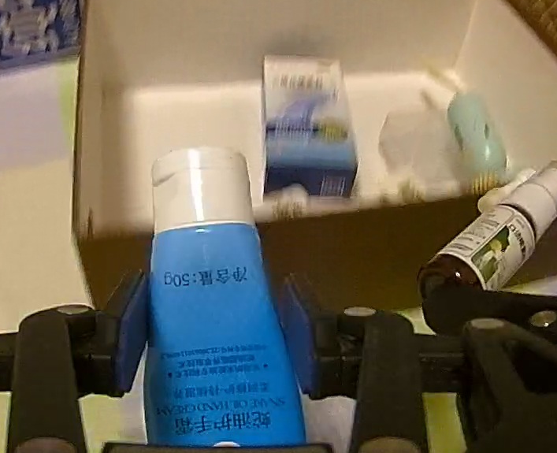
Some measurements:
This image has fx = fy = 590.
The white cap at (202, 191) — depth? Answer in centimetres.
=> 15.3 centimetres.
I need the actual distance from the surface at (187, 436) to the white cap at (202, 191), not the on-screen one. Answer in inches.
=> 2.5 inches.
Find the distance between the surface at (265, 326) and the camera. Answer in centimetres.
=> 14.5 centimetres.
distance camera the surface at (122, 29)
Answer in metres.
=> 0.433 metres.
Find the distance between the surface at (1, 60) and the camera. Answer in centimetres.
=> 47.6 centimetres.
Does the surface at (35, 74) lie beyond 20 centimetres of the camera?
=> Yes.
